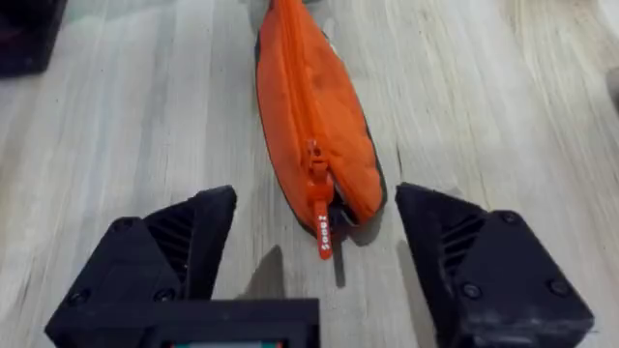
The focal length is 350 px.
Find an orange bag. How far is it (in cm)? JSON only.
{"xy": [319, 140], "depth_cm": 23.5}
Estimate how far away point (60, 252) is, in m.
0.32
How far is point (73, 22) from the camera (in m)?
0.44
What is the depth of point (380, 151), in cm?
32.2
